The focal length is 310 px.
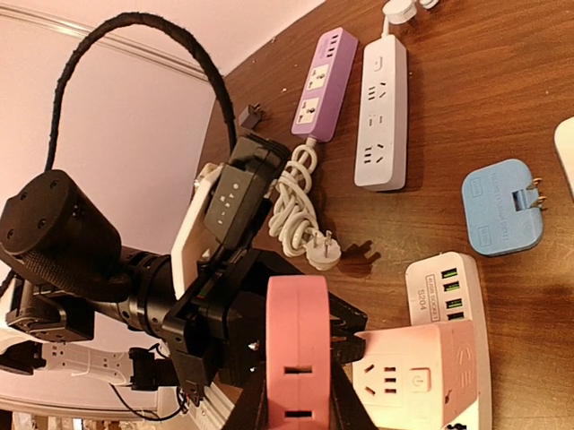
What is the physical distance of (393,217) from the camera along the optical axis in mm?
275

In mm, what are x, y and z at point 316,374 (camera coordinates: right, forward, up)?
(6, 70, -41)

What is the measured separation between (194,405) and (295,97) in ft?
2.014

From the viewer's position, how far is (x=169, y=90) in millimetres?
776

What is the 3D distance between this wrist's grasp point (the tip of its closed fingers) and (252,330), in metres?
0.056

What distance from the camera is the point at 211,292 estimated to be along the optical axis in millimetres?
154

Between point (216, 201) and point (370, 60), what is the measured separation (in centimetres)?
26.0

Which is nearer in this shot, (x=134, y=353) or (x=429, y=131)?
(x=429, y=131)

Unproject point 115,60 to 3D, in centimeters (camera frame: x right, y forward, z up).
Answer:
(-48.8, 67.3, 42.3)

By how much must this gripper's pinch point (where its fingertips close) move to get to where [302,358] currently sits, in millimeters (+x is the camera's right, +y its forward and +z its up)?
(1, -20, 17)

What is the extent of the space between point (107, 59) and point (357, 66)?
0.706m

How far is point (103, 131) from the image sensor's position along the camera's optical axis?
2.182 feet

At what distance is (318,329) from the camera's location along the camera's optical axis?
0.075 metres

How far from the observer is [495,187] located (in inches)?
7.31

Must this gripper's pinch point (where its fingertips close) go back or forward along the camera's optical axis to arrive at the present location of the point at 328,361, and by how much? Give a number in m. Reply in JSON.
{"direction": "back", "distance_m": 0.021}

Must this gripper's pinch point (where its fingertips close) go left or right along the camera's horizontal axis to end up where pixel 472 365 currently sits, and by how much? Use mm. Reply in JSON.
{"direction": "right", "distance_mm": 110}

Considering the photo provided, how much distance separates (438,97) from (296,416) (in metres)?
0.286

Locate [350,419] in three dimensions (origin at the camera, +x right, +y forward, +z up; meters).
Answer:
(0.014, 0.061, -0.050)

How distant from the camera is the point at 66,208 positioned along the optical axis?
124 mm

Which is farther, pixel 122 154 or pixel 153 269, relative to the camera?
pixel 122 154

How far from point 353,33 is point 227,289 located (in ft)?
1.272

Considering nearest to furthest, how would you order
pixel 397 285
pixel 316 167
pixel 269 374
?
pixel 269 374 → pixel 397 285 → pixel 316 167

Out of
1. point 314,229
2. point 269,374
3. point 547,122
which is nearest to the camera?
point 269,374

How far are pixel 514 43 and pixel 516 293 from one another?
214 millimetres

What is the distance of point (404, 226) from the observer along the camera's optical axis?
0.263 m

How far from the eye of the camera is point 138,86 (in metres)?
0.720
